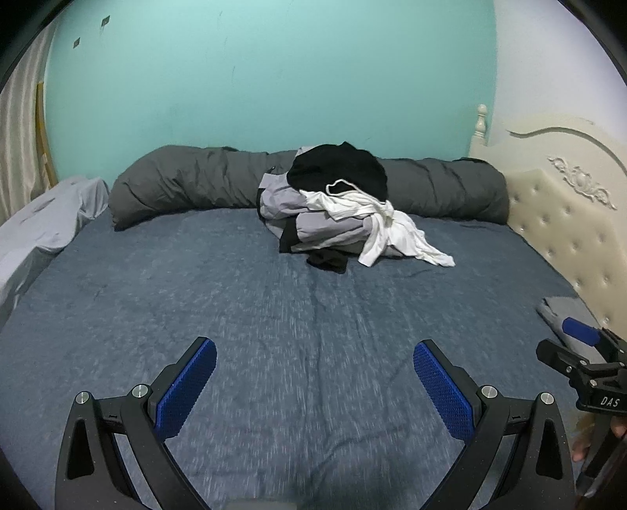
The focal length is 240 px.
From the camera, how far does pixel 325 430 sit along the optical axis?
0.979 ft

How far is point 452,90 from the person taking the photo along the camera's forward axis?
86.2 centimetres

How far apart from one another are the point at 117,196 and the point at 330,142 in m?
0.965

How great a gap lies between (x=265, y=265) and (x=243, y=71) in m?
0.926

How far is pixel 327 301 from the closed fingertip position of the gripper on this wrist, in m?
0.388

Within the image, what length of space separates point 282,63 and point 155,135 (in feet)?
2.340

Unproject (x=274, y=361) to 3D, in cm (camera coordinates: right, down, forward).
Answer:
(-7.0, 16.3, 38.7)

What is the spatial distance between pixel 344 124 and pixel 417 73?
19.25 inches

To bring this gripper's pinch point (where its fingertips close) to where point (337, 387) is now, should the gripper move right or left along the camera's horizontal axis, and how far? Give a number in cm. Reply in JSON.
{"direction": "right", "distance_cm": 3.6}

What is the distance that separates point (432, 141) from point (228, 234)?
3.640 ft

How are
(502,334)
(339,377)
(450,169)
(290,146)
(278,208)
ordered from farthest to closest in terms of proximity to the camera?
(290,146), (450,169), (278,208), (502,334), (339,377)

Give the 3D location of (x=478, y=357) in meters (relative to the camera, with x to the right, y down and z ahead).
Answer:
(0.343, 0.192, 0.398)

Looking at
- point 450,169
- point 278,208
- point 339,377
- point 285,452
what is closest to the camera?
point 285,452

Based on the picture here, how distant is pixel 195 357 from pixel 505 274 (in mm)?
860

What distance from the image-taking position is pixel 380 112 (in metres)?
0.968

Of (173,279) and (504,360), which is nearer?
(504,360)

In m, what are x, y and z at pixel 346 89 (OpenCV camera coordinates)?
(0.143, -0.818, 0.897)

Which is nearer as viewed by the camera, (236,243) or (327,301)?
(327,301)

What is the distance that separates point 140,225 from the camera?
0.712 metres

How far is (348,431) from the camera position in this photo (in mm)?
299

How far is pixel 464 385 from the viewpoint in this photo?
0.071 meters

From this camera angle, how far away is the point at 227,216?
778 mm

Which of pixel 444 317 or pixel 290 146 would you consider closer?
pixel 444 317

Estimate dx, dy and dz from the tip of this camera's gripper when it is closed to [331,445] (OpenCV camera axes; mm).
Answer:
(24, 225, 150)

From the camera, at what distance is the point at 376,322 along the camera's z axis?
1.562 feet

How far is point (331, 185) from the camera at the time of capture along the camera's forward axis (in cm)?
62.5

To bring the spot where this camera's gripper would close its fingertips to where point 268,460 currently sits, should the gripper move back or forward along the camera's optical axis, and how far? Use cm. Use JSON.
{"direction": "forward", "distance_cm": 12.4}
